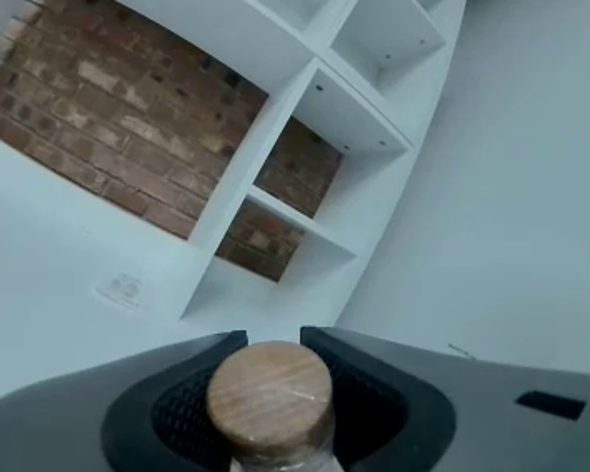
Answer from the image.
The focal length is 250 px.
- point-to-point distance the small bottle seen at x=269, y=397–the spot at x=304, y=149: 71.2 centimeters.
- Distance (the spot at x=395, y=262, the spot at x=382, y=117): 51.8 centimeters.
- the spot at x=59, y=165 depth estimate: 44.4 centimeters.
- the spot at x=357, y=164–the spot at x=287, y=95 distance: 30.0 centimeters.
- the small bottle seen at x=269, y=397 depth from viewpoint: 7.4 centimeters.
